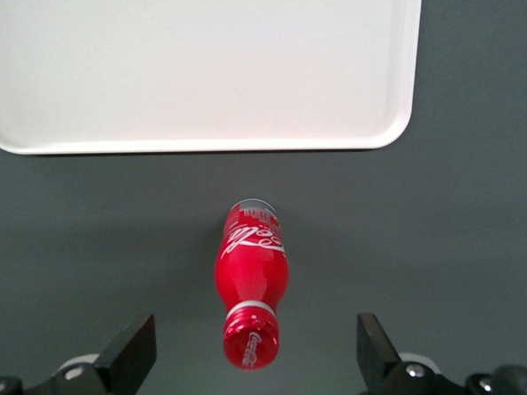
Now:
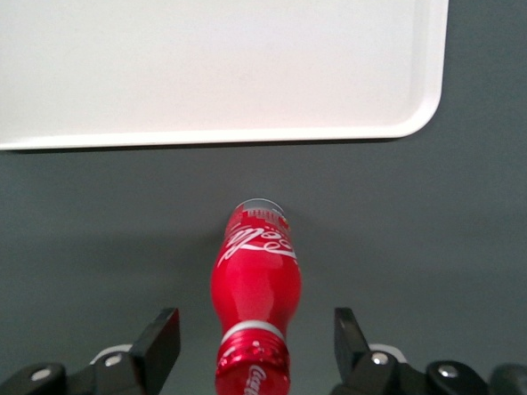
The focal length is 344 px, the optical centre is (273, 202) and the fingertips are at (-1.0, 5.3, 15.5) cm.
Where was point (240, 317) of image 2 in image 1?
[241, 298]
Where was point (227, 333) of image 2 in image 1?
[231, 309]
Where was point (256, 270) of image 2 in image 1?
[253, 262]
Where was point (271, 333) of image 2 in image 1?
[264, 309]
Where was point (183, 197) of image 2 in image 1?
[186, 197]
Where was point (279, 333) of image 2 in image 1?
[270, 310]
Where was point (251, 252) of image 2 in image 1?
[248, 247]
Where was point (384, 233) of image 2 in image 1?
[364, 229]
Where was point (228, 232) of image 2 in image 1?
[227, 229]
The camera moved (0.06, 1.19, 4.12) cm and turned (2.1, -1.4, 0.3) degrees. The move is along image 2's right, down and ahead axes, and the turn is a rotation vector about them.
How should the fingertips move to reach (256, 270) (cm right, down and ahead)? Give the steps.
In image 1: (253, 262)
Lens distortion: small
With the camera's turn undone = (253, 262) rotated by (-2.1, 1.4, -0.3) degrees = (262, 275)
Shift in x = 262 − 256 = 6 px, too small to triangulate
Estimated depth ≈ 16.5 cm
Right of the camera = (x − centre x) × depth / focal length = (256 − 273) × 16.5 / 344 = -0.8 cm
Down from the camera = (y − centre y) × depth / focal length = (270 − 202) × 16.5 / 344 = 3.3 cm
Offset = (right, down, depth) − fingertips = (-0.8, 3.3, 16.5) − (-1.0, 5.3, 15.5) = (0.2, -2.0, 1.0) cm
Between the fingers? no
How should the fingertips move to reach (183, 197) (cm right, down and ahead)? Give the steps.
In image 1: (186, 197)
Lens distortion: small
With the camera's turn undone = (186, 197) rotated by (-2.1, 1.4, -0.3) degrees = (195, 210)
Shift in y = 210 − 197 = 13 px
Pixels from centre = 210 − 202 = 8 px
Depth = (focal length × move down − pixels from centre × move ahead) / shift = (344 × 1.19 − 8 × 4.12) / 13 = (409.36 − 32.96) / 13 = 376.4 / 13 = 29.0 cm
Right of the camera = (x − centre x) × depth / focal length = (183 − 273) × 29.0 / 344 = -7.6 cm
Down from the camera = (y − centre y) × depth / focal length = (197 − 202) × 29.0 / 344 = -0.4 cm
Offset = (right, down, depth) − fingertips = (-7.6, -0.4, 29.0) − (-1.0, 5.3, 15.5) = (-6.6, -5.7, 13.5) cm
Between the fingers? no
